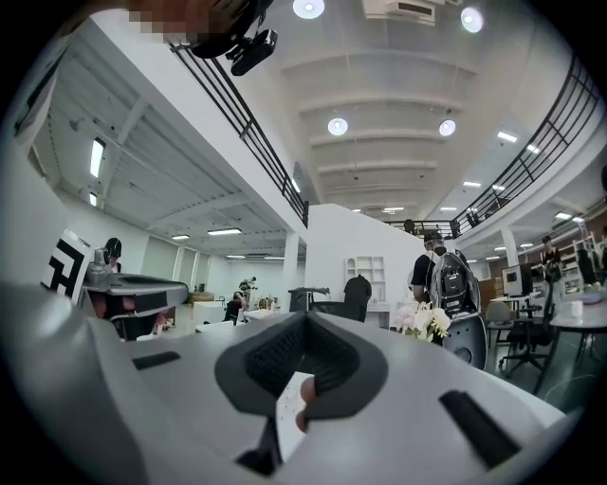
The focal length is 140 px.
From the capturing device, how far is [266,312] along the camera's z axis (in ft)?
9.145

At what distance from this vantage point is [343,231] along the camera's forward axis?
419.5cm

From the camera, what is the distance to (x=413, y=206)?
8050 mm

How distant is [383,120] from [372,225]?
4040 mm

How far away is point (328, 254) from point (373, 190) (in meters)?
5.562

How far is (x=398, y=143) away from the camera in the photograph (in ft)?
15.115

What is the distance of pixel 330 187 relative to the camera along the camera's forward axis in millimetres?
7602

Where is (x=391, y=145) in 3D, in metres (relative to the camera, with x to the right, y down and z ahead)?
(3.592, -4.053, 4.787)

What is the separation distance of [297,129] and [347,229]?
144.25 inches

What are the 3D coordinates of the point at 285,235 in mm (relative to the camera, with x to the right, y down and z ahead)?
(-606, -207, 4280)

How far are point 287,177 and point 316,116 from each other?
9.777ft

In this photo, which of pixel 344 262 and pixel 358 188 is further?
pixel 358 188

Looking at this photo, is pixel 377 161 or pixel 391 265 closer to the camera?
pixel 391 265

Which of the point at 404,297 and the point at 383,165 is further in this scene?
the point at 383,165

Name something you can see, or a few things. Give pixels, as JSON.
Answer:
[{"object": "flowers", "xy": [423, 320]}]

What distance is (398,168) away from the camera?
566.4 cm

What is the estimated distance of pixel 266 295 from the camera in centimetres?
646.7

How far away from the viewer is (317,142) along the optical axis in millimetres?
5061
